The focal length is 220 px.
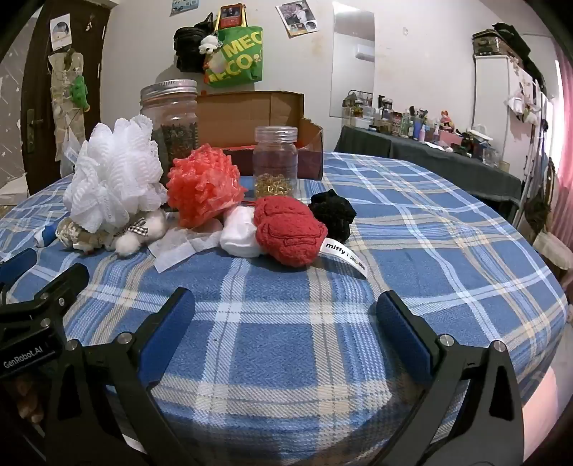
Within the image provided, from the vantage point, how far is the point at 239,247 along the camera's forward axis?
0.461ft

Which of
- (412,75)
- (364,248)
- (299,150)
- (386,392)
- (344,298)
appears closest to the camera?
(386,392)

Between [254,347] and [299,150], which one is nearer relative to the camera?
[254,347]

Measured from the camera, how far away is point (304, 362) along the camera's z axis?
0.08m

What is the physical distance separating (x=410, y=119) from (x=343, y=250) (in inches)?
58.22

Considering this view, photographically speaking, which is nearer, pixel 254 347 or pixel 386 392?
pixel 386 392

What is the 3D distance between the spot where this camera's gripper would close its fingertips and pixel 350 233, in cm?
6.7

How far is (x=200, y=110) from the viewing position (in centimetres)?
45.7

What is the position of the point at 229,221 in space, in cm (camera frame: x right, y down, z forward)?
(-4.0, -0.5, 15.5)

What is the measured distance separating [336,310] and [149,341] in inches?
3.44

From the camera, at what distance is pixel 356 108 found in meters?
1.22

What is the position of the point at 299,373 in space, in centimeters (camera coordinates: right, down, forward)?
(0.6, 5.8, 7.5)

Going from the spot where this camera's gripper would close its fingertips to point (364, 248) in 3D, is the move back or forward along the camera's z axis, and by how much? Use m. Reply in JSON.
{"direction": "forward", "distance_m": 0.028}

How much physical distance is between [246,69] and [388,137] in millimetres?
822

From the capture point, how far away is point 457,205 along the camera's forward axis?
244 mm

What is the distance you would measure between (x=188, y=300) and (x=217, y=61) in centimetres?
131.3

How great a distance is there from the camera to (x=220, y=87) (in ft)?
3.76

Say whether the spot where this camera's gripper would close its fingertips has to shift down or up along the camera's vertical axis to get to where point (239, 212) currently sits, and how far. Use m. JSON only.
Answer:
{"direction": "up", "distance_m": 0.049}

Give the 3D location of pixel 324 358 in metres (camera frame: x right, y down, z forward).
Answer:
(0.017, 0.055, 0.082)

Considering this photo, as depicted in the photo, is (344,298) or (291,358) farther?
(344,298)

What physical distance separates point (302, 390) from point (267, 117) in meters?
0.53

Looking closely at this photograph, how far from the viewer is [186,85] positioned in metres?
0.15

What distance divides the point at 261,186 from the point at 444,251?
179 mm

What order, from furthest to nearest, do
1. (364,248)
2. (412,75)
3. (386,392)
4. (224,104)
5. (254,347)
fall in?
(412,75) > (224,104) > (364,248) > (254,347) > (386,392)

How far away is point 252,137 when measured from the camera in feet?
1.65

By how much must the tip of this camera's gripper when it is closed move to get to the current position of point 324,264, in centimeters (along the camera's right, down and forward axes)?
(2.5, -1.4, 1.0)

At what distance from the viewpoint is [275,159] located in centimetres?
19.3
